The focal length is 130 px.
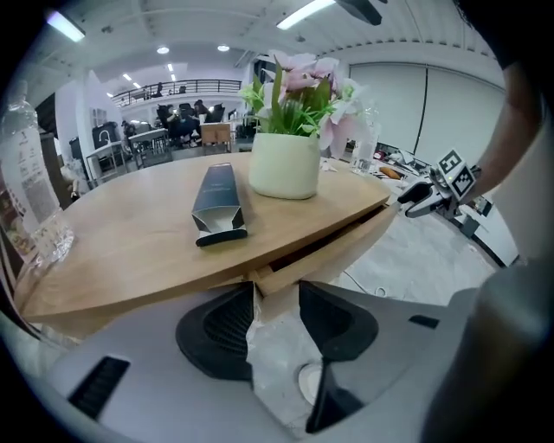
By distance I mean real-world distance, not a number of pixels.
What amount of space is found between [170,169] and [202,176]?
16.9cm

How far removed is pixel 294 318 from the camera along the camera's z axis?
0.423 metres

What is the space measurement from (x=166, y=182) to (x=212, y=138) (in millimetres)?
2745

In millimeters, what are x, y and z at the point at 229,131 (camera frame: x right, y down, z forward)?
(-938, -1820, 2306)

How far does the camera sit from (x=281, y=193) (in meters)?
0.169

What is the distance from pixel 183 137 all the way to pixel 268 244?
3.978 meters

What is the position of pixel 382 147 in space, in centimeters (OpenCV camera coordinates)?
(230.0, -156.2, 215.2)

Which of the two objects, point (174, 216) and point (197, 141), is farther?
point (197, 141)

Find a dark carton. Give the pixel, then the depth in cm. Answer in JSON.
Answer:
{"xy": [217, 203], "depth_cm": 11.3}

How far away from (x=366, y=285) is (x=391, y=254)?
0.360 meters

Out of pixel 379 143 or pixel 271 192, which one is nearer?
pixel 271 192

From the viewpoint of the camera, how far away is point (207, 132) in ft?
6.932

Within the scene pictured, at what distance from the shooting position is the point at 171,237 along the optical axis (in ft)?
0.335

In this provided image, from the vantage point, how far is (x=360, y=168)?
0.343 meters

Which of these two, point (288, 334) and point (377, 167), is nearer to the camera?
point (288, 334)

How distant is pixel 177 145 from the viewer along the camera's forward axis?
8.409 feet

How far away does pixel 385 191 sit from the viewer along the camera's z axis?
25.7 cm

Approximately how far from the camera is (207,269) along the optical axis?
0.083 meters
